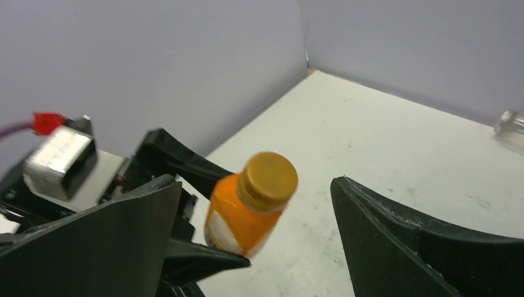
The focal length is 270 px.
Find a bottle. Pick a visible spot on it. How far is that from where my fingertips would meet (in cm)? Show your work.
Where the fingertips would meet: at (254, 181), depth ≈ 14.9 cm
Bottle: at (251, 194), depth ≈ 18.5 cm
Ahead = object depth − fingertip depth = 18.5 − 14.9 = 3.6 cm
Right of the fingertips ≈ -0.3 cm
Down from the fingertips ≈ 1.4 cm
Total distance = √(ahead² + right² + down²) = √(3.6² + (-0.3)² + 1.4²) = 3.9 cm
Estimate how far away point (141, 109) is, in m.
0.65
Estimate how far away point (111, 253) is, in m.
0.08
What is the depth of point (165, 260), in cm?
21.6
